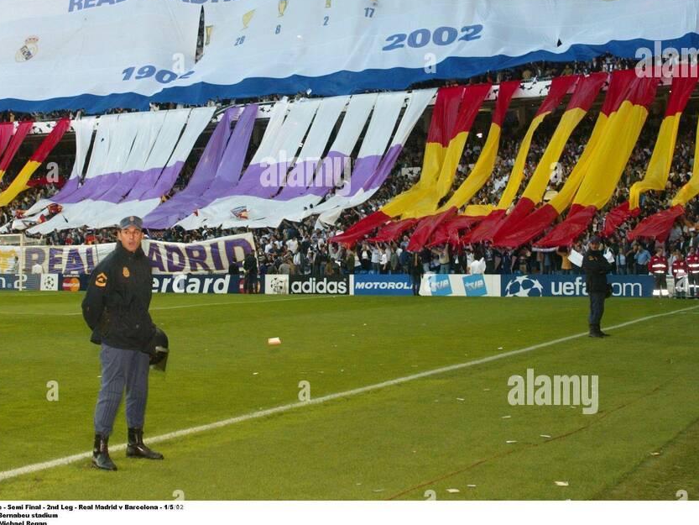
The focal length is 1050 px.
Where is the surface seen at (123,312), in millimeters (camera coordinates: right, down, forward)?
(-1816, 406, 8397)

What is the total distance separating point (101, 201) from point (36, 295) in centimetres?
1021

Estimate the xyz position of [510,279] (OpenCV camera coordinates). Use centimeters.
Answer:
(514, 53, 3384)

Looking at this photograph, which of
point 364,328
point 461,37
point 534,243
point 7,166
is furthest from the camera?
point 7,166

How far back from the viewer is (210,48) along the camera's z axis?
5020 centimetres

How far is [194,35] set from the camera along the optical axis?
2018 inches

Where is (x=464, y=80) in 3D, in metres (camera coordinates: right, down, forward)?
(5.08, -8.06, 46.33)

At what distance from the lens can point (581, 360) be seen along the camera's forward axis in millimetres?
15570

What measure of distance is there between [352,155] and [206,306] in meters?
14.8

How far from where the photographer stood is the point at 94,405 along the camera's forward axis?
1194 cm

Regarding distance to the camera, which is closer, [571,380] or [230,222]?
[571,380]

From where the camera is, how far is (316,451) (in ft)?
29.6

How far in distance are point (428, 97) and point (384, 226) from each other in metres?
7.76

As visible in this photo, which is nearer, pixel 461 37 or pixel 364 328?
pixel 364 328

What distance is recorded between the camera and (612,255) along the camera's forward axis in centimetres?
3480

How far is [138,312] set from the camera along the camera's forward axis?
843cm

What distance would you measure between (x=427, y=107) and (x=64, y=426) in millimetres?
35122

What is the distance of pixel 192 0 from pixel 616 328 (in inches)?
1424

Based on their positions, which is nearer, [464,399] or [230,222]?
[464,399]

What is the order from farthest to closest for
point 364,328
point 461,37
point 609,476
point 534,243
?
point 461,37
point 534,243
point 364,328
point 609,476

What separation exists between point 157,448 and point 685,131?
3742cm

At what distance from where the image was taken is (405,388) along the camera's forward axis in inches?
510

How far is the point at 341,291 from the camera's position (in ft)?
122
